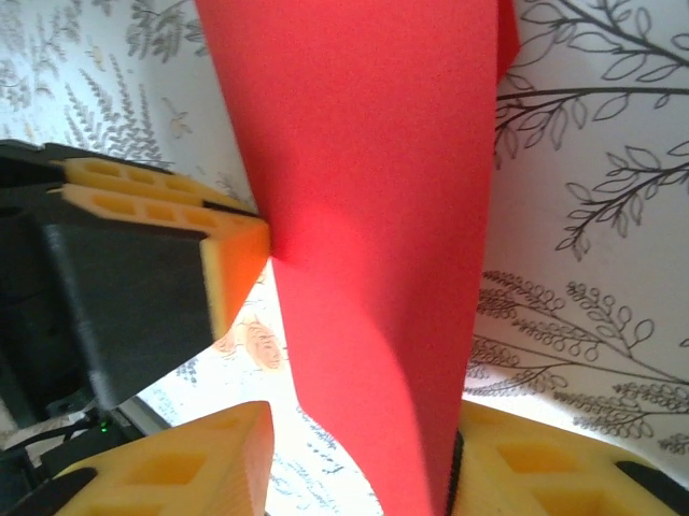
**Question:** Please report the distance between the lens and point (308, 36). A rough figure will do. Answer in a sentence.
**Answer:** The depth is 4 inches.

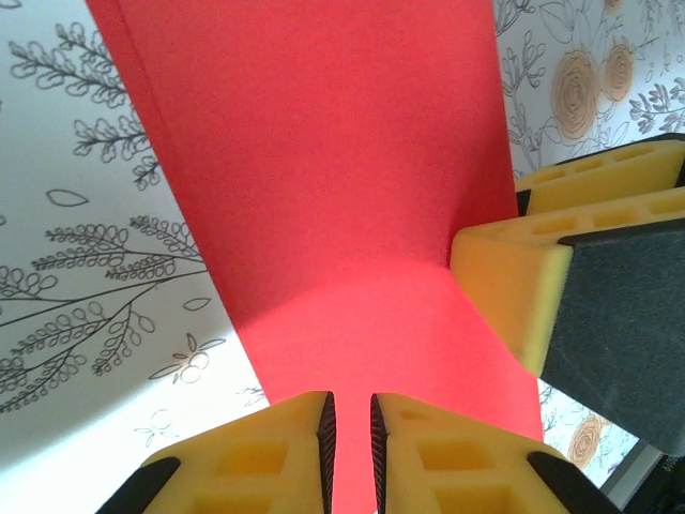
**Question:** Please report the distance between the lens and point (614, 49). A rough figure will do. Answer in a sentence.
**Answer:** The depth is 8 inches.

